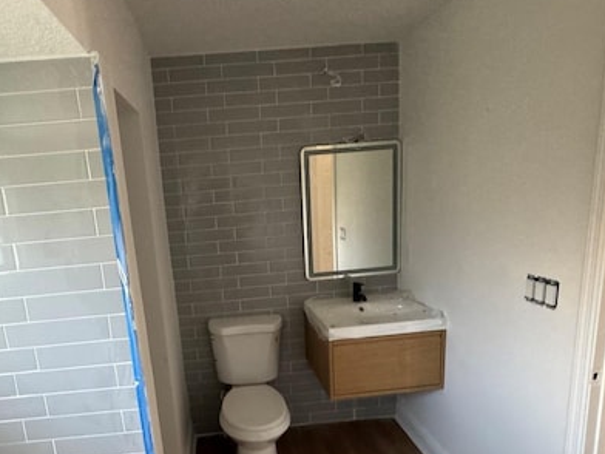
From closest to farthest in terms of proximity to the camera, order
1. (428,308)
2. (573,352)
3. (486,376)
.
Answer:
(573,352) → (486,376) → (428,308)

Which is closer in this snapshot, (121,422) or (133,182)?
(121,422)

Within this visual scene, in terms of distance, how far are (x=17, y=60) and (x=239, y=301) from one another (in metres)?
1.67

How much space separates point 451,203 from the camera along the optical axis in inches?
79.0

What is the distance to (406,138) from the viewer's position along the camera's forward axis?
2386mm

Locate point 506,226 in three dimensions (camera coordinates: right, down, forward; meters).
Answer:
(0.74, 0.02, 1.66)

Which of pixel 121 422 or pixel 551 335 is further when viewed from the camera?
pixel 551 335

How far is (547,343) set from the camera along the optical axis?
58.2 inches

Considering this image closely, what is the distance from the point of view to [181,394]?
198cm

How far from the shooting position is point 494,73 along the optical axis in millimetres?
1703

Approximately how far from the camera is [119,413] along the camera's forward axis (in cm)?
98

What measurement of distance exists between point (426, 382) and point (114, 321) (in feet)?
5.54

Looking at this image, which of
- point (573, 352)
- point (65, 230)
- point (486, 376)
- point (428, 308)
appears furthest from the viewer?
point (428, 308)

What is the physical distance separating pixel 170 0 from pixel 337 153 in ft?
3.86

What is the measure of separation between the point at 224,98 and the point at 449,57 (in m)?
1.08

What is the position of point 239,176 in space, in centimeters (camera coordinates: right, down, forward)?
(-38, -27, 223)

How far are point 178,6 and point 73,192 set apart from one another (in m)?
1.01

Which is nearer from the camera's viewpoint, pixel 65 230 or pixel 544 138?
pixel 65 230

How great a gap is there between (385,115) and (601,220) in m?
1.35

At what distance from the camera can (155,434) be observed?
107cm

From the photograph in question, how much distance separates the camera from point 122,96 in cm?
126

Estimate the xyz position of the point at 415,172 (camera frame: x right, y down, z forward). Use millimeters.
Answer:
(575, -273, 2315)

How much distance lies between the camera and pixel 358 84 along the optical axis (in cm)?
237
